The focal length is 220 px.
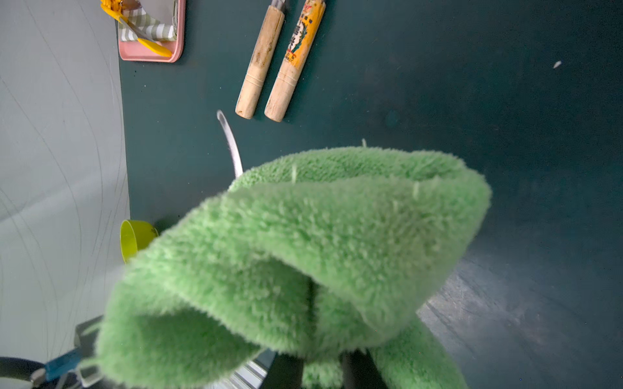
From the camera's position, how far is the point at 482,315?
0.596 feet

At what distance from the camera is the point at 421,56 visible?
7.69 inches

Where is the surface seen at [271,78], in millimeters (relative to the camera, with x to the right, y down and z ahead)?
(-60, -140, 292)

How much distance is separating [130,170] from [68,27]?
34.3cm

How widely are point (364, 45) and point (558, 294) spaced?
25.1 centimetres

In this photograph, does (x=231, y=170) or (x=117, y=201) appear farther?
(x=117, y=201)

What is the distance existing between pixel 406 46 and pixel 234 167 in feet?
0.900

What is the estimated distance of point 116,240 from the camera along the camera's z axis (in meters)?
0.639

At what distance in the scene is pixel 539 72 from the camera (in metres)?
0.155

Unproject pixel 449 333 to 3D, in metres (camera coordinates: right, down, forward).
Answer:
(0.120, 0.119, 0.195)

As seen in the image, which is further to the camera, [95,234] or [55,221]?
[95,234]

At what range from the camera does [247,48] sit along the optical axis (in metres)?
0.315

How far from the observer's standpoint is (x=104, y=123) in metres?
0.595

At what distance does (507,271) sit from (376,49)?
21.6 centimetres

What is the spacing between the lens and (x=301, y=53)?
0.804 feet

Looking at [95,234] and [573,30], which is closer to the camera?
[573,30]

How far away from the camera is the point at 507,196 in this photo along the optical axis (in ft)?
0.552

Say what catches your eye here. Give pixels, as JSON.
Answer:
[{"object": "light-green rag", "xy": [304, 252]}]
